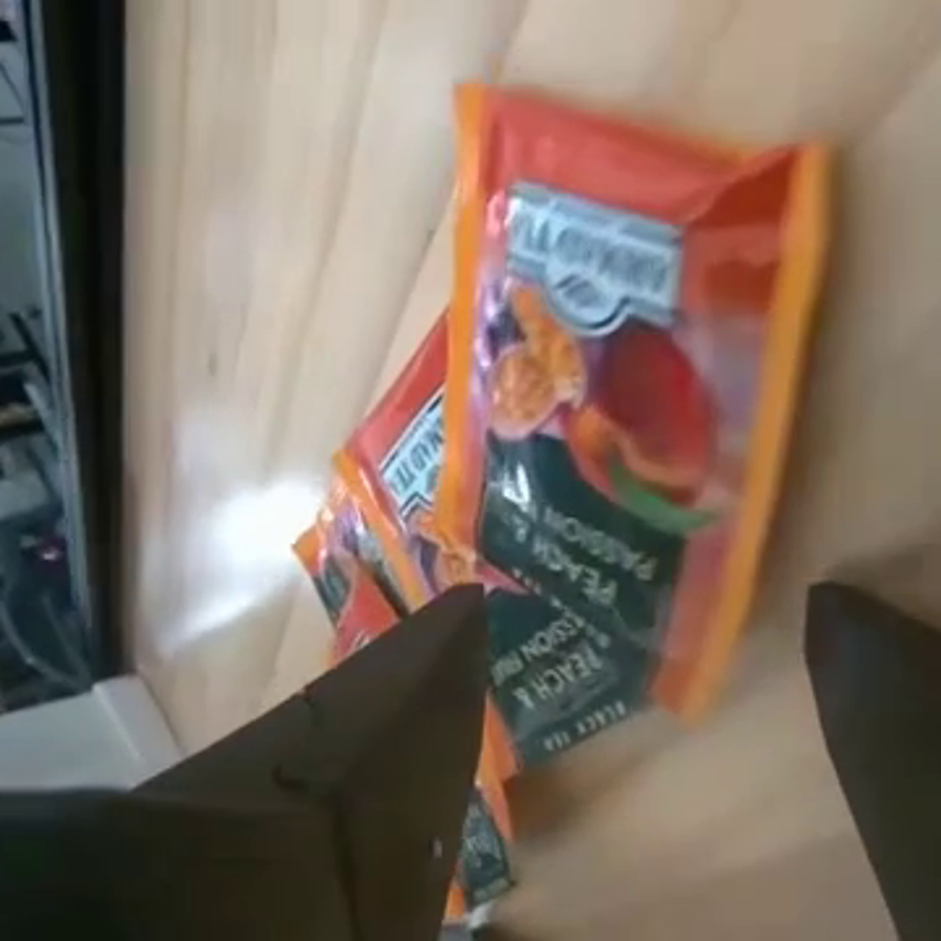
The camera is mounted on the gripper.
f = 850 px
[INFO] sideways and up-down TCP shift to the red-and-green sachet located at [628, 406]: left by 0.4 centimeters, then up by 2.5 centimeters
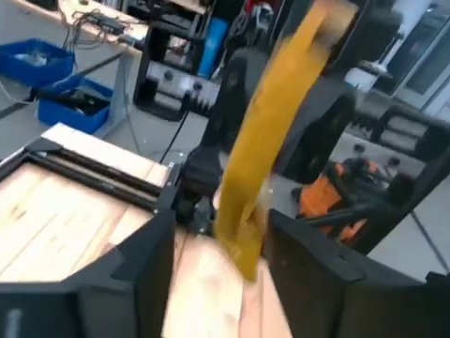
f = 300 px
[INFO] sideways and up-down TCP shift to the yellow sachet located at [270, 149]: right by 1.4 centimeters, then up by 2.9 centimeters
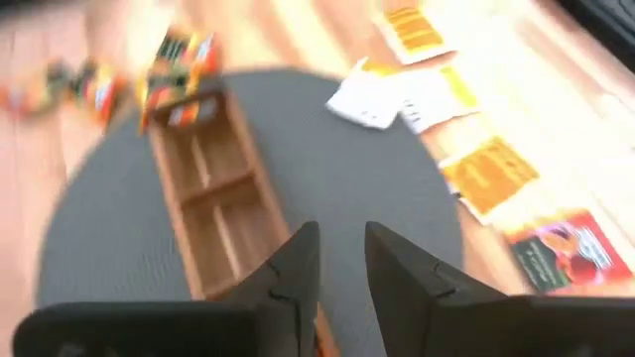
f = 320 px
[INFO] sideways and up-down TCP shift to the red-and-green sachet located at [566, 252]: right by 19.7 centimeters, then down by 9.2 centimeters
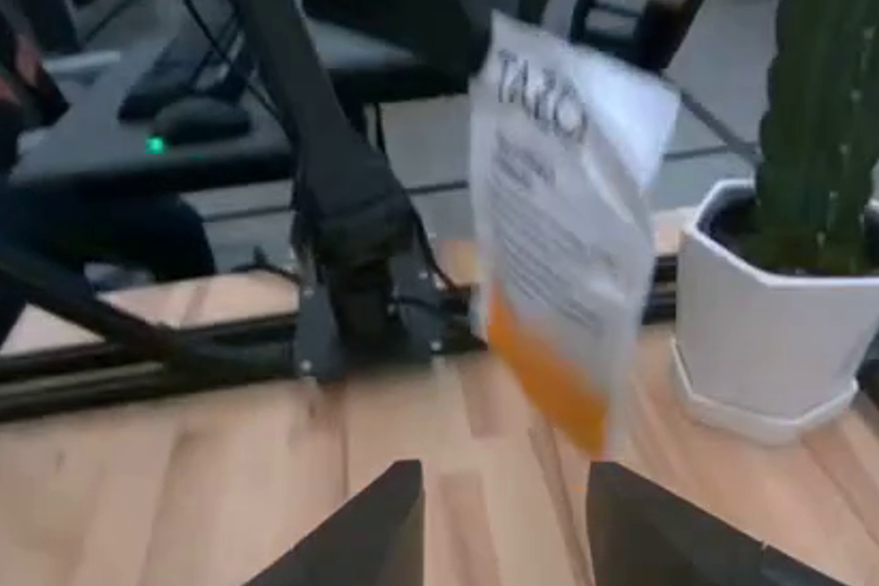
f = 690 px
[INFO] sideways and up-down TCP shift to the white-and-orange tea sachet: right by 1.6 centimeters, then up by 3.3 centimeters
